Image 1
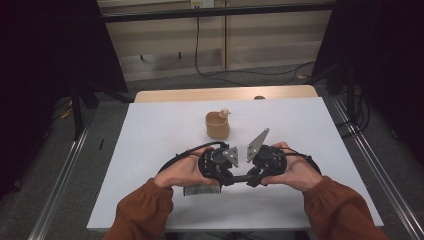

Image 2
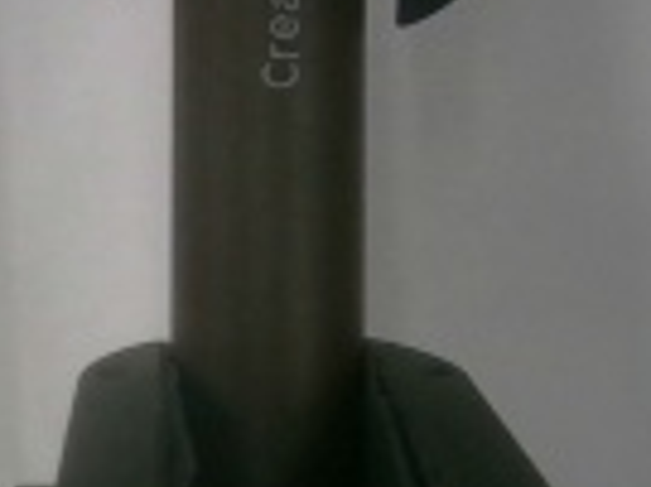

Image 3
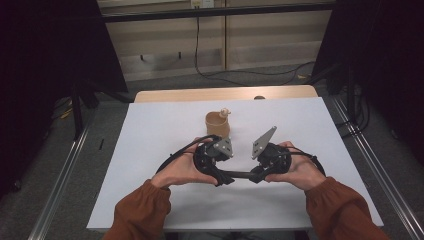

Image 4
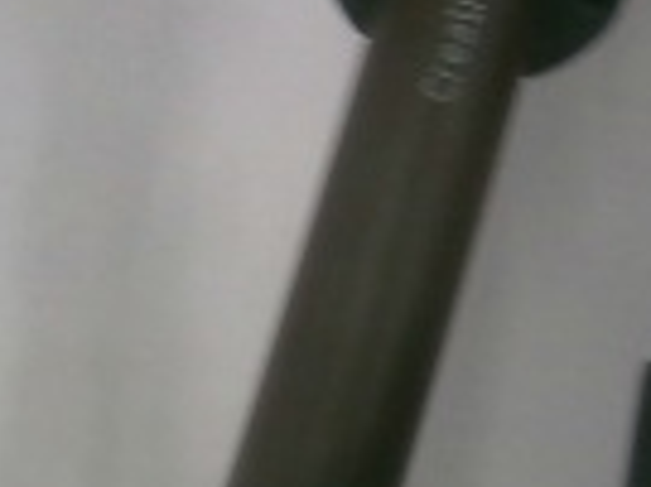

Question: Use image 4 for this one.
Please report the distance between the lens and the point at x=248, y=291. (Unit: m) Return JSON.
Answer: {"value_m": 0.195}

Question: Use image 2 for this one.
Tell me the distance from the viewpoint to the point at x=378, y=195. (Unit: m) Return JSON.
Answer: {"value_m": 0.183}

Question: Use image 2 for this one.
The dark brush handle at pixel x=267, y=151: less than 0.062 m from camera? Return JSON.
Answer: {"value": false}

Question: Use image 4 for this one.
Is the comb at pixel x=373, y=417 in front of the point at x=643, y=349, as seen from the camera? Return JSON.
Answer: {"value": true}

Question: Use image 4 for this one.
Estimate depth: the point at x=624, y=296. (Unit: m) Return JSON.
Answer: {"value_m": 0.204}

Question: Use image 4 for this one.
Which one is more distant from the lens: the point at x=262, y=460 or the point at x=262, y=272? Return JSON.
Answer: {"value": "point at x=262, y=272"}

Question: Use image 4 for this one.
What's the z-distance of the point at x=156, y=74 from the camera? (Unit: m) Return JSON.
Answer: {"value_m": 0.210}

